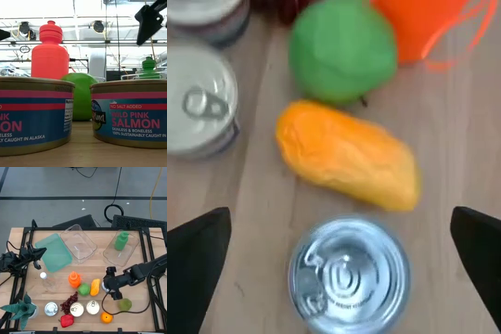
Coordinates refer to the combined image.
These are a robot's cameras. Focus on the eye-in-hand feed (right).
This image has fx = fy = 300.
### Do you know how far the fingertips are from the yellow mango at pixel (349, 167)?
Approximately 9.7 cm

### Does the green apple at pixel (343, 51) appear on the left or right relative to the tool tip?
Right

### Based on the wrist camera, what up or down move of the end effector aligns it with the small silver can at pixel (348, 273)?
8.4 cm down

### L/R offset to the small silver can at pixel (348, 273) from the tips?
1.5 cm right

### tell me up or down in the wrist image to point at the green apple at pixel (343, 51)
Up

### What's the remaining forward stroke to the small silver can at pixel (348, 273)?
Approximately 7.1 cm

